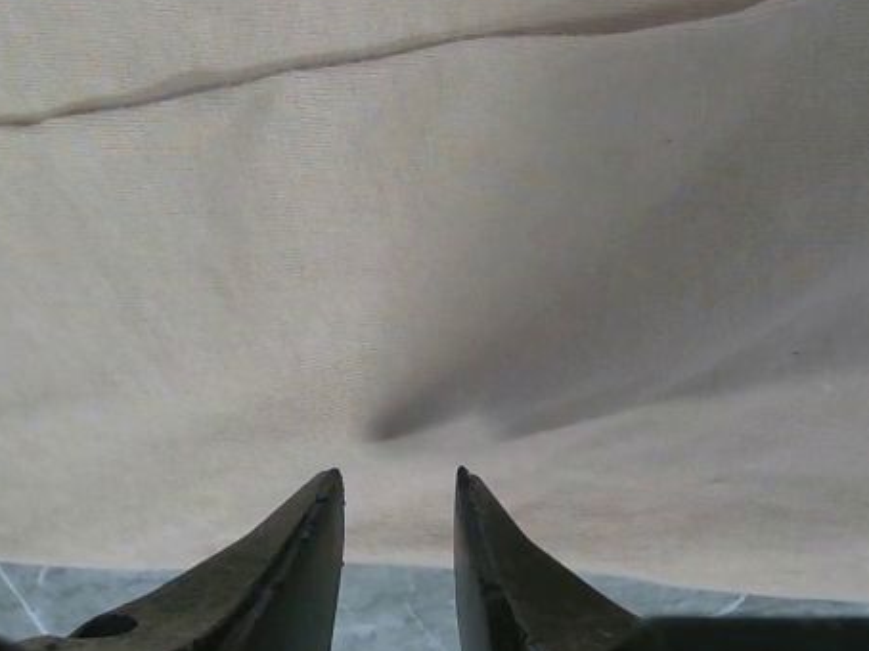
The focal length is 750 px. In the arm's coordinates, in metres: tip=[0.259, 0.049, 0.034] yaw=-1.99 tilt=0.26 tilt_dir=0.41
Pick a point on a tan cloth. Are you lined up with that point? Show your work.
Tan cloth: at (678, 276)
Spot straight below the gripper: (421, 411)
Gap right in the picture ≈ 0.047 m
Gap up in the picture ≈ 0.040 m
Picture right, in the arm's axes = (cos(yaw), sin(yaw)) = (cos(-1.99), sin(-1.99)) = (-0.407, -0.913)
Picture up, in the arm's axes = (-sin(yaw), cos(yaw)) = (0.913, -0.407)
Move = gap right × picture right + gap up × picture up = 0.047 × (-0.407, -0.913) + 0.040 × (0.913, -0.407) = (0.017, -0.059) m
Target = tip + move = (0.259, 0.049) + (0.017, -0.059) = (0.276, -0.010) m
Distance to move = √(0.017² + (-0.059)²) = 0.061 m
Lined up (within 0.02 m)? 0.061 ≥ 0.02, so no
